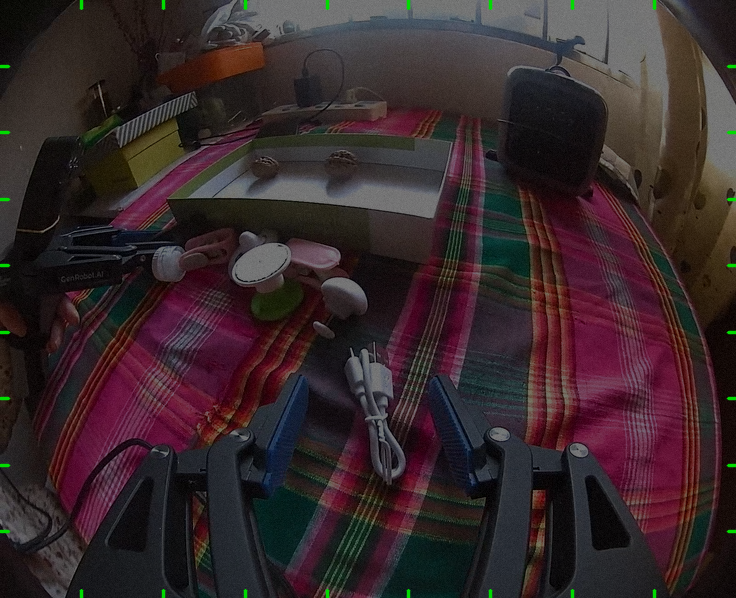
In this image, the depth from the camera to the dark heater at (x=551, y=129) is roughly 19.4 centimeters.
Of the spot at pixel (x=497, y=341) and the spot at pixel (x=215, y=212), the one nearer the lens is the spot at pixel (x=497, y=341).
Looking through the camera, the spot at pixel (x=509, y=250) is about 18.2 centimeters away.
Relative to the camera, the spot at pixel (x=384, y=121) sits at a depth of 40.9 centimeters.
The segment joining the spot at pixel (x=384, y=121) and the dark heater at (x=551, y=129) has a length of 30.0 centimeters.
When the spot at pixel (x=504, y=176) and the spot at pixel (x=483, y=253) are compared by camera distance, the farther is the spot at pixel (x=504, y=176).
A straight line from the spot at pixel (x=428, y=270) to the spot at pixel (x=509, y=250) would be 6.7 centimeters long.
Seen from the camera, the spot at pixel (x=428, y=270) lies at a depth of 17.3 centimeters.
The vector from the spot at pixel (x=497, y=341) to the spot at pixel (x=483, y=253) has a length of 7.0 centimeters.
